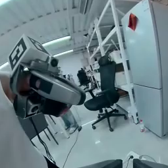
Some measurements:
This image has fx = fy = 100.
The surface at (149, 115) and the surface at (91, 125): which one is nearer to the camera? the surface at (149, 115)
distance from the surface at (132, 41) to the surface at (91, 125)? 1.52 m
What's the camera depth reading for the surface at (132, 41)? 1.08 m
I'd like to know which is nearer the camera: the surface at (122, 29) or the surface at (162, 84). the surface at (162, 84)
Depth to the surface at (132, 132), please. 1.26 m
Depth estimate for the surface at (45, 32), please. 4.35 m
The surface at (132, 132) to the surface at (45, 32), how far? 4.81 m
